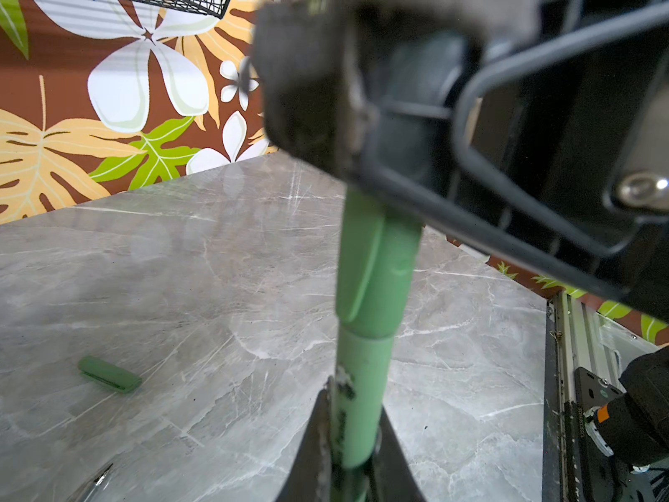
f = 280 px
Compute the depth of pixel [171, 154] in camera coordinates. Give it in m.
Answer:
0.535 m
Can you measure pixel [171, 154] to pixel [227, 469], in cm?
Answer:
49.1 cm
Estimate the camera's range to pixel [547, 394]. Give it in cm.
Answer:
39.5 cm
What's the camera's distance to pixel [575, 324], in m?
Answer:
0.519 m
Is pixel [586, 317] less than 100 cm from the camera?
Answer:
yes
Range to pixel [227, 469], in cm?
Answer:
25.9 cm
